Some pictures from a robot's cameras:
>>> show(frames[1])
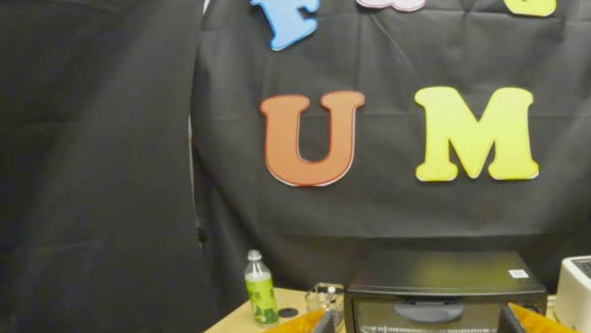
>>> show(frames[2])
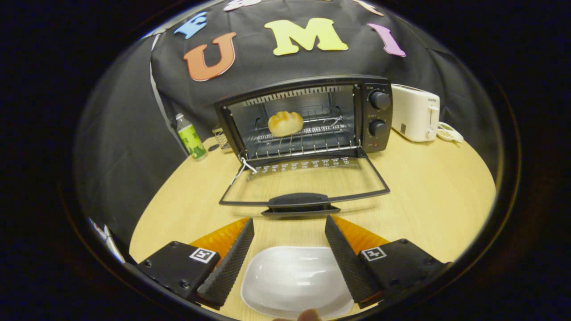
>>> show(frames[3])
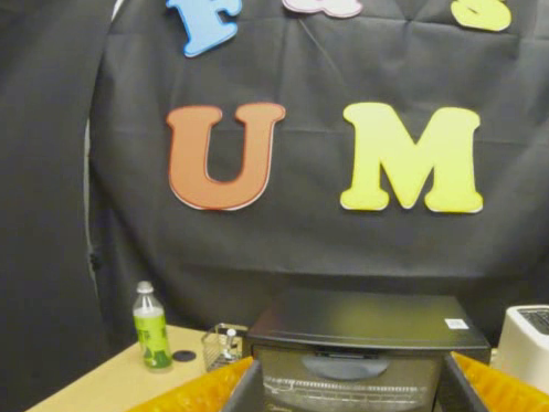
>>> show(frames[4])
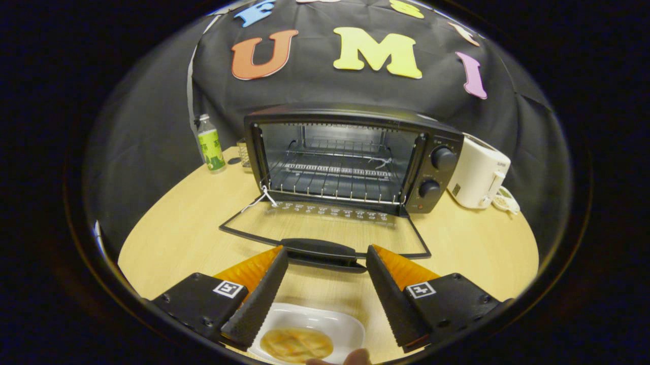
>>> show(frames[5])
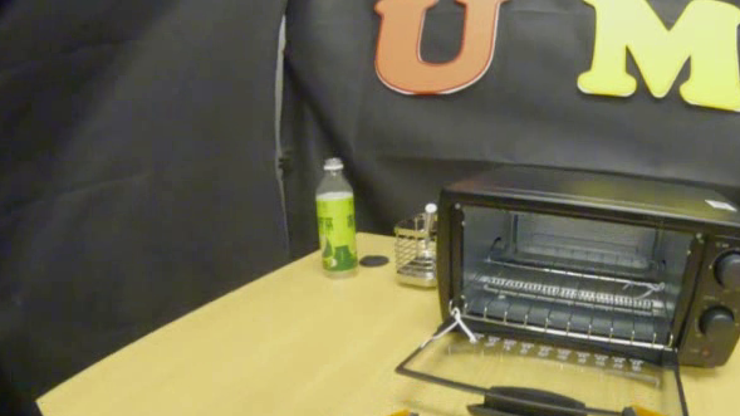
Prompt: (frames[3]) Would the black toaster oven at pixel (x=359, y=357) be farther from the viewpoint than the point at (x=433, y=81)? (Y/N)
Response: N

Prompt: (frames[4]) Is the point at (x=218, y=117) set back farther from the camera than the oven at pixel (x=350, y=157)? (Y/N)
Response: Y

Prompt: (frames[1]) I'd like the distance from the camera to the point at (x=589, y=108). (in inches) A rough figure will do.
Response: 25 in

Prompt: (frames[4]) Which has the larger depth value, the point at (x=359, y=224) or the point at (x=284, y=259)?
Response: the point at (x=359, y=224)

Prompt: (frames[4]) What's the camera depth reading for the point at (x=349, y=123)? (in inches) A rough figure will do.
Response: 8 in

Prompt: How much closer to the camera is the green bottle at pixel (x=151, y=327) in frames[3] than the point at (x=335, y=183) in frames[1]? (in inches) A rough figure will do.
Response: 12 in

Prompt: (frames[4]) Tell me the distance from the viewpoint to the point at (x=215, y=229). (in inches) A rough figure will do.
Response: 9 in

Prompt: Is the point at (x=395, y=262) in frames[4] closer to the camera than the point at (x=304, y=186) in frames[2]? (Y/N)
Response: Y

